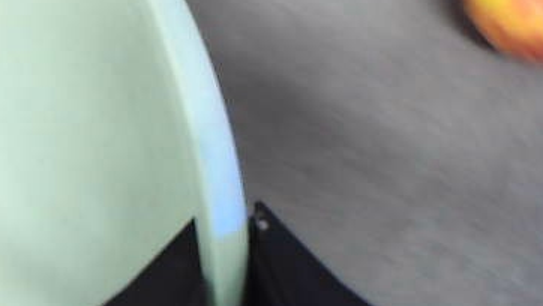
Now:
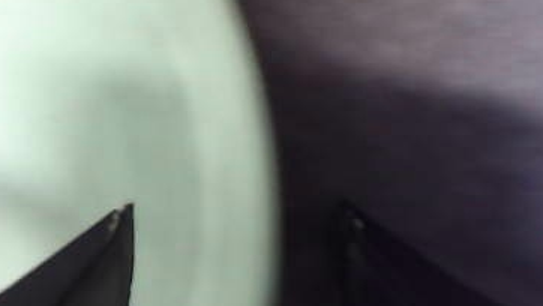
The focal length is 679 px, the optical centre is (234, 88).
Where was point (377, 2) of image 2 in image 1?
[491, 123]
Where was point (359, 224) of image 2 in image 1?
on the gripper
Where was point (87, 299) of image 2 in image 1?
on the gripper
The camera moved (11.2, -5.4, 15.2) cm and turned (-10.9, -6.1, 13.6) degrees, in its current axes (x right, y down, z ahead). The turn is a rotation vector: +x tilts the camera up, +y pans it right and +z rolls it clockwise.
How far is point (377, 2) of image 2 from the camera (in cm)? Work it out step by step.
Match in image 1: (491, 123)
Lens distortion: small
Corrected for the turn = (491, 123) rotated by (10.9, 6.1, -13.6) degrees = (568, -82)
Parallax in x = 568 - 377 = 191 px
Pixels from centre = 568 - 234 = 334 px
Depth = (focal length * move right - pixels from centre * move ahead) / parallax = (679 * 11.2 - 334 * 15.2) / 191 = (7604.8 - 5076.8) / 191 = 2528 / 191 = 13.2 cm
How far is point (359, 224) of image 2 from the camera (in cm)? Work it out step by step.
Match in image 1: it moves with the camera, so can't triangulate
Depth by eye: about 11.8 cm
